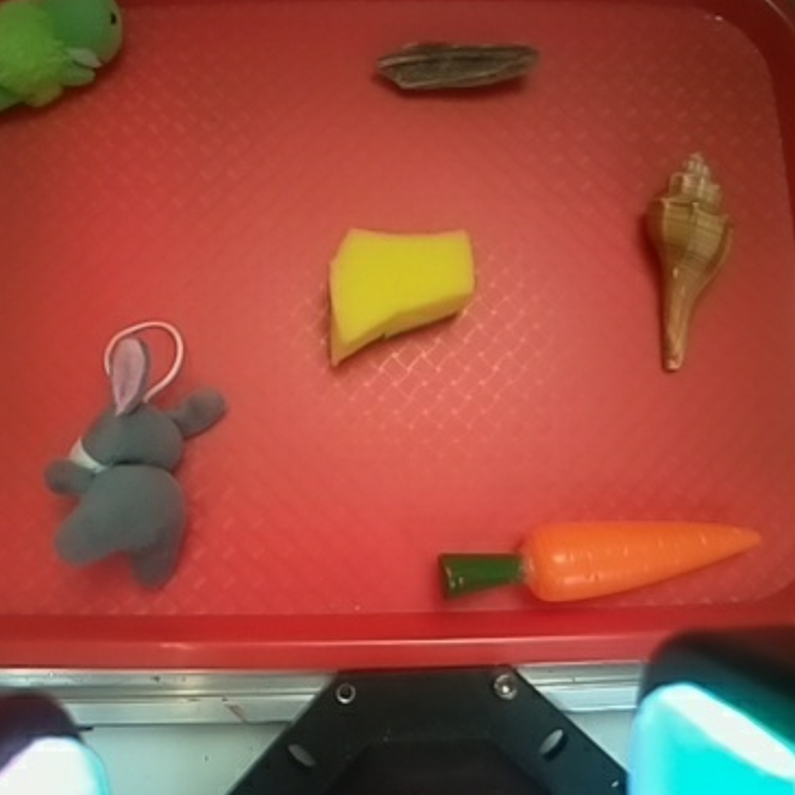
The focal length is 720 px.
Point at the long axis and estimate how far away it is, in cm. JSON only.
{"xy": [456, 66], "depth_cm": 29.8}
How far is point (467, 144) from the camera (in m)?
0.300
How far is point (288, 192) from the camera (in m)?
0.296
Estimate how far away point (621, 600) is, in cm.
28.5
